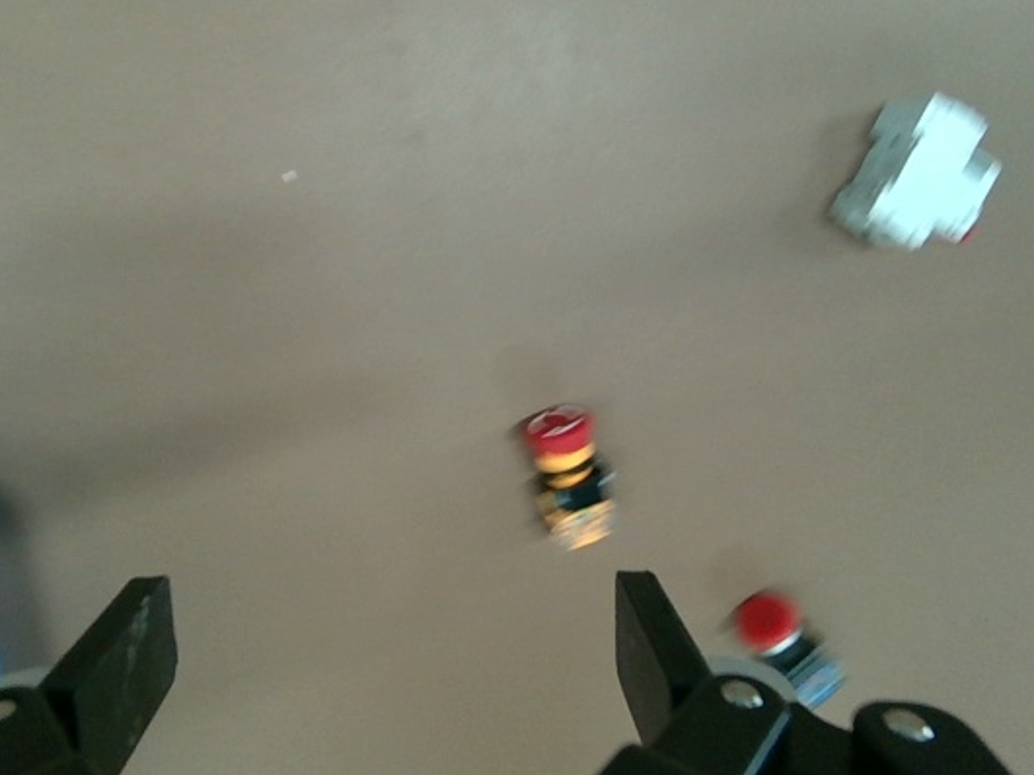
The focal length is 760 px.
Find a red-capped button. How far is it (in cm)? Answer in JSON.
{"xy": [766, 620], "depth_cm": 48.5}
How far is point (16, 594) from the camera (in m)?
0.409
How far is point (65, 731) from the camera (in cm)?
10.4
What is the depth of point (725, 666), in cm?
51.0
